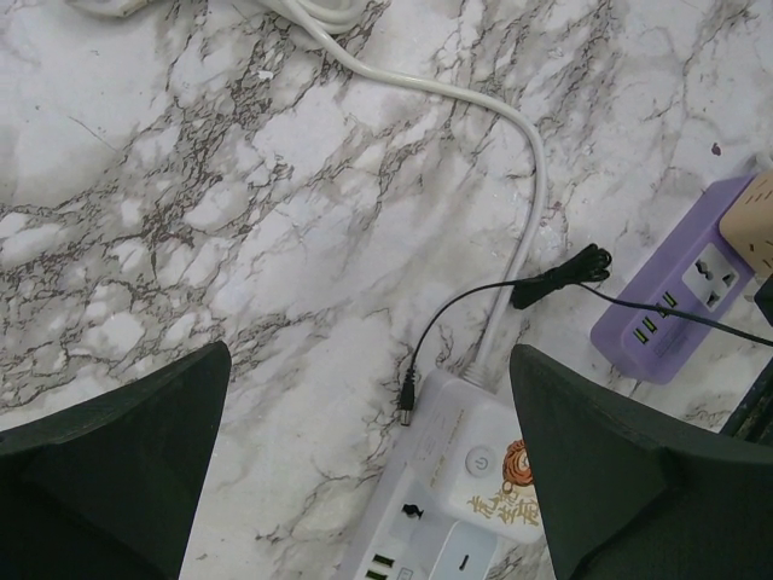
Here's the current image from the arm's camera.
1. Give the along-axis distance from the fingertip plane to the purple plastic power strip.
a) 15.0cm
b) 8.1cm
b
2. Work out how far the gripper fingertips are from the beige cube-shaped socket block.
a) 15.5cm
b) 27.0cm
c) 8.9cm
b
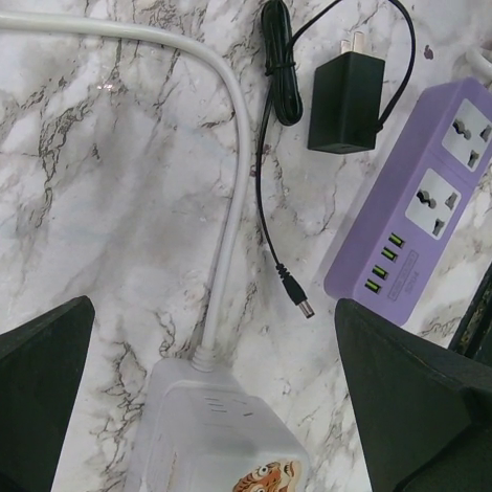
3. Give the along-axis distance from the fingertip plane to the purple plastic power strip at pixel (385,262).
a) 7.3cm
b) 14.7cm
a
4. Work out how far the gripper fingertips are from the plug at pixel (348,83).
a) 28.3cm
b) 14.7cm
b
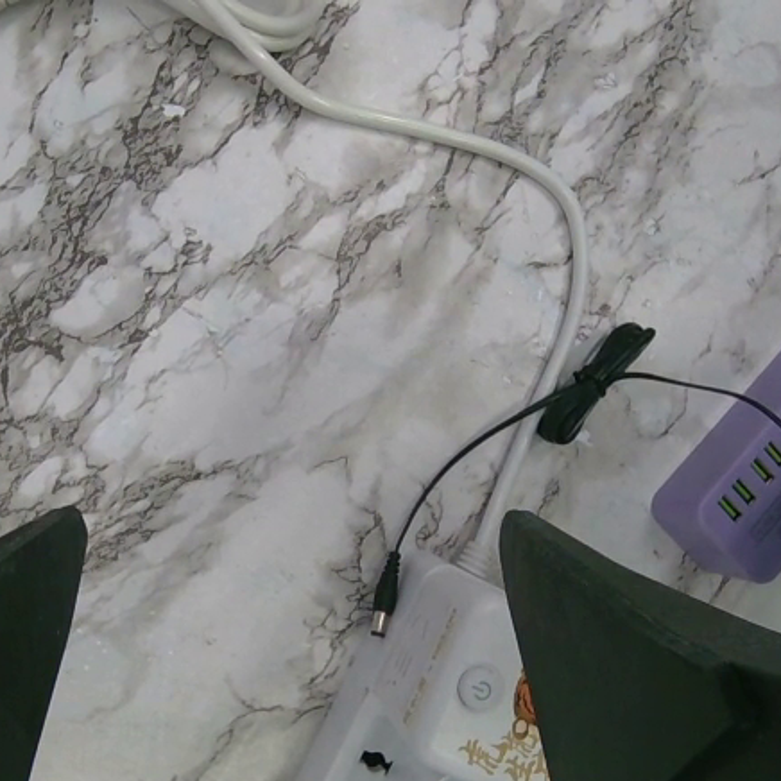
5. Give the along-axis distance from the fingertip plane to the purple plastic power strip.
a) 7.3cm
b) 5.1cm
a
